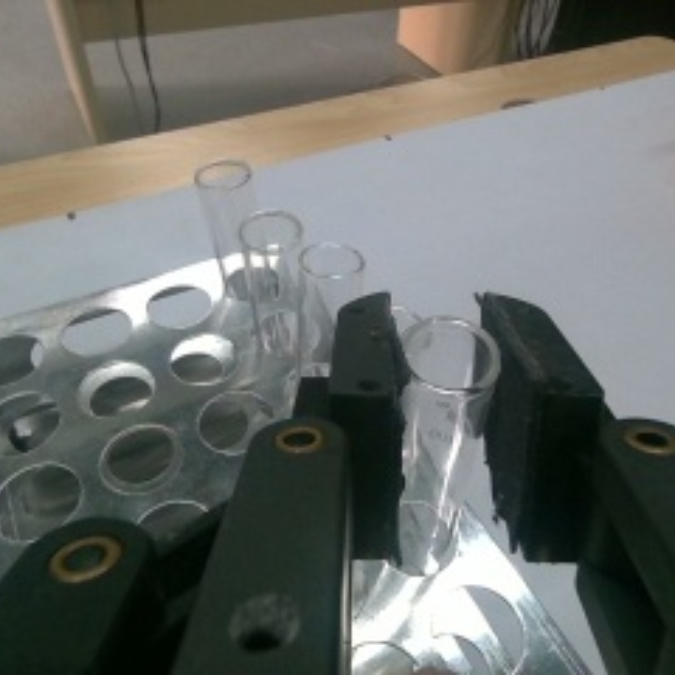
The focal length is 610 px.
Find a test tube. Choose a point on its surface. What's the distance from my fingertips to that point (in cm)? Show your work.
Where the fingertips would meet: at (427, 348), depth ≈ 11.2 cm
Test tube: at (223, 175), depth ≈ 16.1 cm
Forward = object depth − fingertip depth = 16.1 − 11.2 = 4.9 cm
Right of the fingertips ≈ -4.9 cm
Down from the fingertips ≈ -4.5 cm
Distance = √(forward² + right² + down²) = √(4.9² + (-4.9)² + (-4.5)²) = 8.3 cm
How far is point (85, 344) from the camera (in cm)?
16.7
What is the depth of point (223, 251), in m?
0.173
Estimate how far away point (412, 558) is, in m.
0.097
